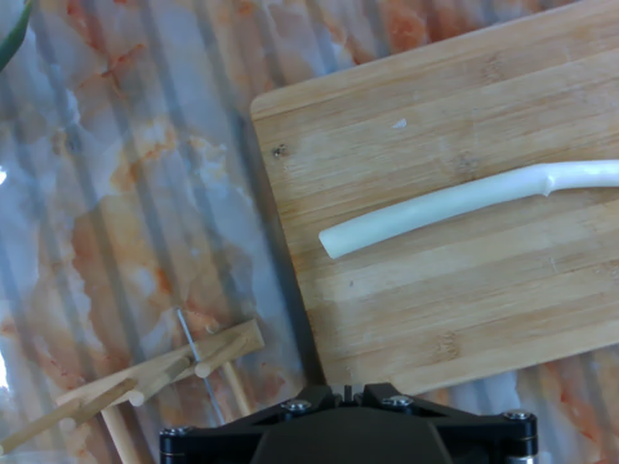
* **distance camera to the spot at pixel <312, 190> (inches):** 16.5
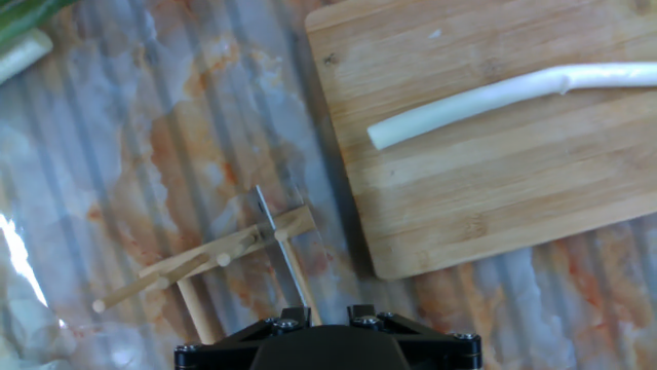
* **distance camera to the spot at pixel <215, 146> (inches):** 16.2
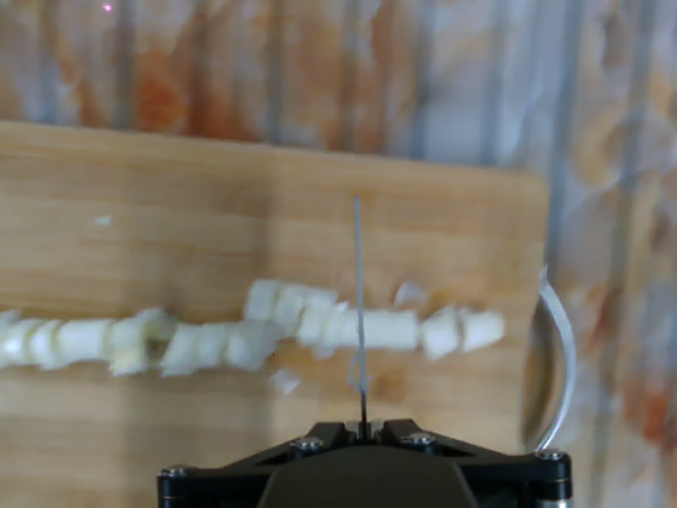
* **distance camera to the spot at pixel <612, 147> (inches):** 14.0
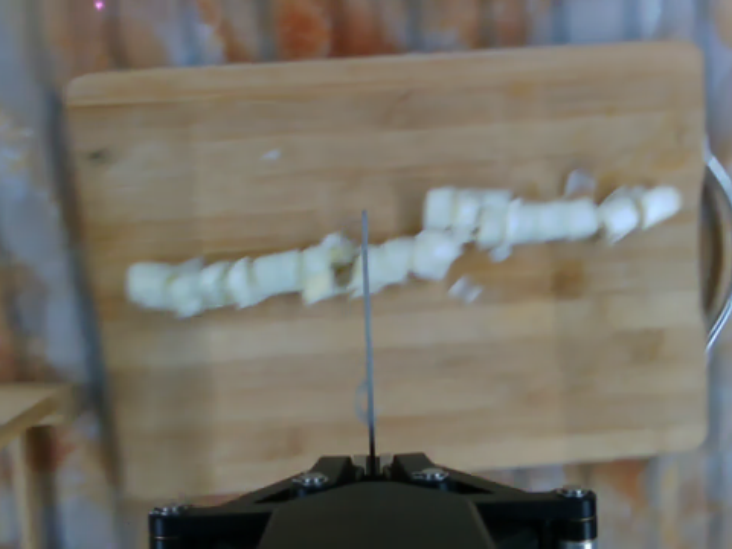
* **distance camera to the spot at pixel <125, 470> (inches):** 15.4
